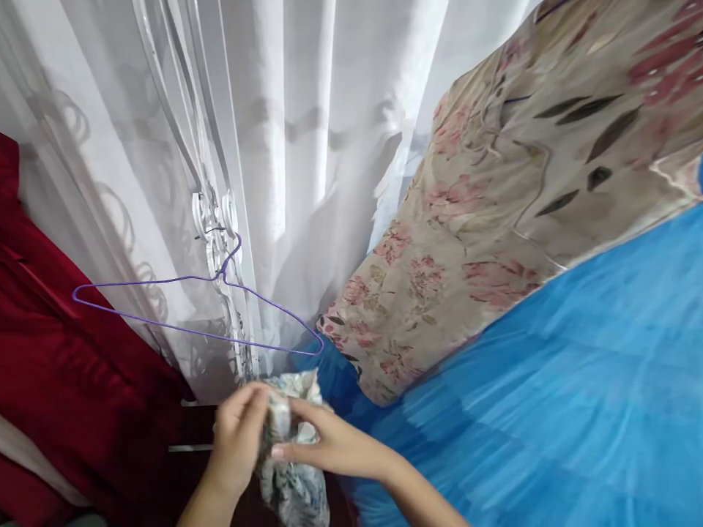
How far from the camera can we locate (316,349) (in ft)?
2.785

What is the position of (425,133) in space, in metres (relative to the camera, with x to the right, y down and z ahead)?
(0.155, -0.398, 0.624)

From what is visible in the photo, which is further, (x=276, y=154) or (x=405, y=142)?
(x=405, y=142)

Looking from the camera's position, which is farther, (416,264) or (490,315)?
(416,264)

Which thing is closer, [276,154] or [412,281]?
[276,154]

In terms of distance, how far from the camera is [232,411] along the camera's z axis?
0.807 ft

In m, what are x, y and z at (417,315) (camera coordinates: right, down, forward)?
(0.117, 0.136, 0.542)

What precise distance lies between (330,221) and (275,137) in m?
0.299

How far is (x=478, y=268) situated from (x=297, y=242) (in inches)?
14.95

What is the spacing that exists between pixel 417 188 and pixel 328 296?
48.4cm

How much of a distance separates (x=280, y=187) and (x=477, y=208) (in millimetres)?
356

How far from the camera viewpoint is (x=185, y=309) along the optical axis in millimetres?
636

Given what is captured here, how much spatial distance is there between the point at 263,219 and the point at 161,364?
86.2 centimetres

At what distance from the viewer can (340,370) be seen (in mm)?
776

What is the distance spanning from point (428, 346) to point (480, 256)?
0.785ft

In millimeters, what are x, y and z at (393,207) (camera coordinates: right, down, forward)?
(102, -204, 713)

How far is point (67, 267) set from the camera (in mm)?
326

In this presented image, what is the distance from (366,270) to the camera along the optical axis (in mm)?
671

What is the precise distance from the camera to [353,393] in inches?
28.75

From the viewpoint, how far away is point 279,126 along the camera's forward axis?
0.424m

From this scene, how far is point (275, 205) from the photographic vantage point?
1.689 ft
